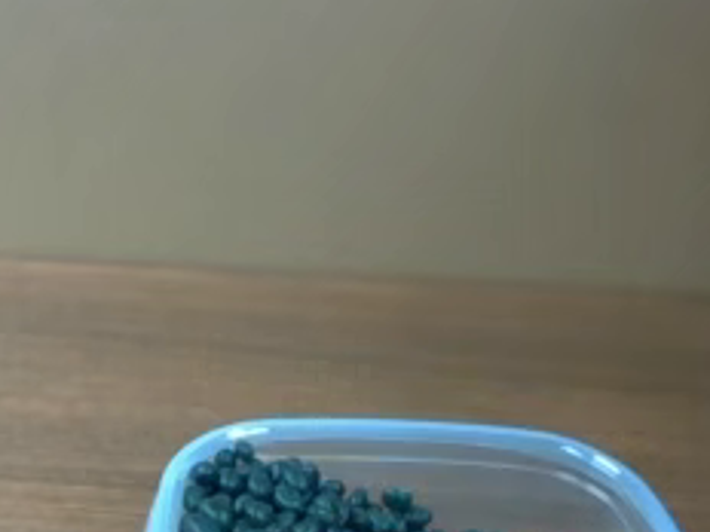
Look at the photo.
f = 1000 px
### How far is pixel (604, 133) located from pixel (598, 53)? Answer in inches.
2.0

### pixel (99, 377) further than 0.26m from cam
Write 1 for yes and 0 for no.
1

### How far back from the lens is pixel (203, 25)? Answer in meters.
0.572

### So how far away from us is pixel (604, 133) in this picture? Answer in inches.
24.6

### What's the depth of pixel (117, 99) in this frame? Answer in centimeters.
58.4

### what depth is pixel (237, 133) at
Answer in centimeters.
60.1

